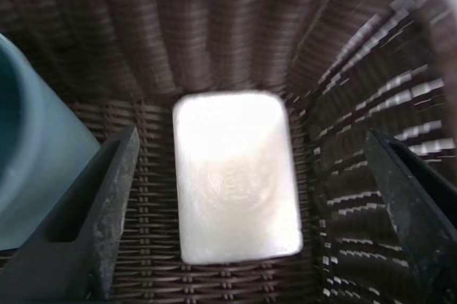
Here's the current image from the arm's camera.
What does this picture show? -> A pale rectangular bar with rounded corners, which looks like soap, lies in a dark woven basket between two dark gripper fingers, with part of a blue-green object at the left.
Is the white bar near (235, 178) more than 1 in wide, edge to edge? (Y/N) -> Y
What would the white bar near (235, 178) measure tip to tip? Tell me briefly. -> It comes to about 3.4 in.
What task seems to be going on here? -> The gripper seems to be picking up or putting down a whitish bar in a basket.
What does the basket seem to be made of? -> Dark woven wicker
